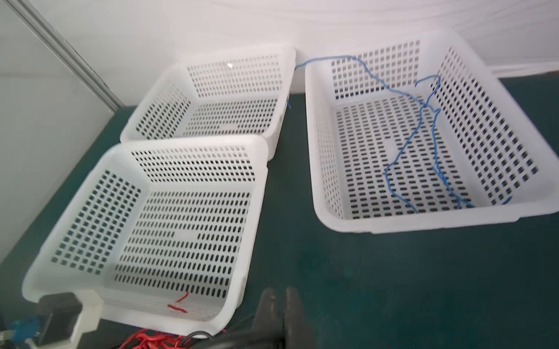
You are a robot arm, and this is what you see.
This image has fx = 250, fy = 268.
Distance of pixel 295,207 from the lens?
43.7 cm
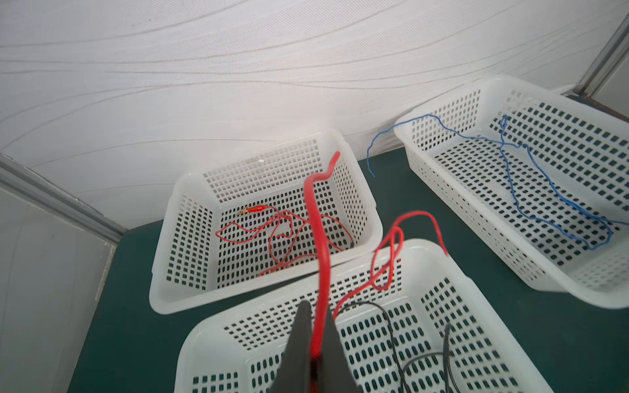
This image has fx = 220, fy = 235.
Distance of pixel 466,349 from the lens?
25.9 cm
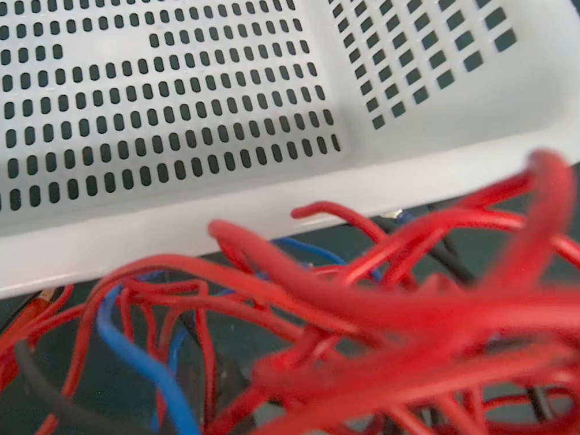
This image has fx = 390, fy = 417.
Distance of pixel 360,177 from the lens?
12.6 cm
